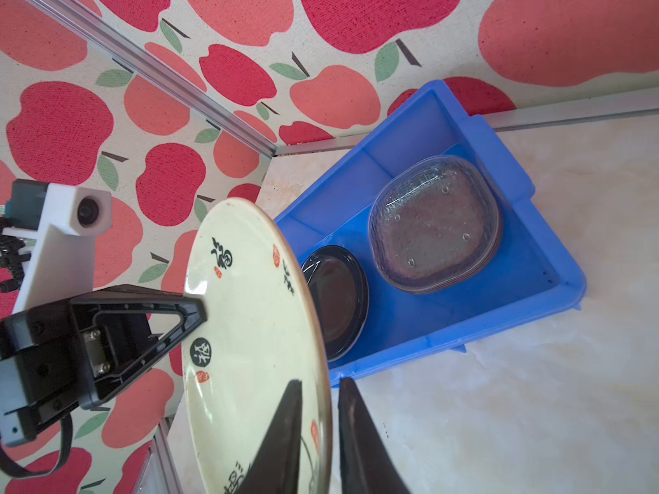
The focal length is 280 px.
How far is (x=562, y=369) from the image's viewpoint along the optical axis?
245mm

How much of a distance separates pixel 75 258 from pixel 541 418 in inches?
15.19

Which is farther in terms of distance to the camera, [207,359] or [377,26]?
[377,26]

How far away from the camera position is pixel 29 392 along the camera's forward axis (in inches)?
5.80

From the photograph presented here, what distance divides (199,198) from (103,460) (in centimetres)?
62.3

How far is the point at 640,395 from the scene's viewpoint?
0.214 m

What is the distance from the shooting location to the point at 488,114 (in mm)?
371

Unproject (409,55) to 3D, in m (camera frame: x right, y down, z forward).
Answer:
(0.099, -0.224, 0.342)

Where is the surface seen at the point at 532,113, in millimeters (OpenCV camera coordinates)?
(241, -150, 334)

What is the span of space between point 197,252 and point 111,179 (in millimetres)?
559

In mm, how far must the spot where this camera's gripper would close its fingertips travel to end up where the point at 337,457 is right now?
326

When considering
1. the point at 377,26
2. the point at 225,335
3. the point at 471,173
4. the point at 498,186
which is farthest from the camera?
the point at 377,26

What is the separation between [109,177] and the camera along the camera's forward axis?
560 millimetres

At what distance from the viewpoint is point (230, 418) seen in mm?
161

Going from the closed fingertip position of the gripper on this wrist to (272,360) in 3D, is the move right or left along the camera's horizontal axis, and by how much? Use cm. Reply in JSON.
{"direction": "left", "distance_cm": 2.3}

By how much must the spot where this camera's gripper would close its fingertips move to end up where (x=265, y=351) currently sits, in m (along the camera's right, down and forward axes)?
(-0.028, 0.003, 0.045)

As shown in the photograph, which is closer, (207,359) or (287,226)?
(207,359)

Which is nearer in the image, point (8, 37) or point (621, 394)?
point (621, 394)

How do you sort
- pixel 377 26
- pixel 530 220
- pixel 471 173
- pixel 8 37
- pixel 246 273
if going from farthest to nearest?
pixel 8 37
pixel 377 26
pixel 471 173
pixel 530 220
pixel 246 273

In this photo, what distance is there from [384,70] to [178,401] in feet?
2.845

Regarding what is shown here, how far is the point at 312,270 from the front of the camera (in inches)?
17.06

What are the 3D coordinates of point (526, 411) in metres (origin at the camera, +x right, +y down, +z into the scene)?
(0.170, 0.133, 0.252)

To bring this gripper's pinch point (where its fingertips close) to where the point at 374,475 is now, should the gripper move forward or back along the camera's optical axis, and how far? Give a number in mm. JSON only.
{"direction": "back", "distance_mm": 36}

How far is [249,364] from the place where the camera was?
152mm

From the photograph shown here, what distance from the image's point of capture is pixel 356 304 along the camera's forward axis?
36.5cm

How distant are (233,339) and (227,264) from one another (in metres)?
0.042

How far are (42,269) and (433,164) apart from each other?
36.5 cm
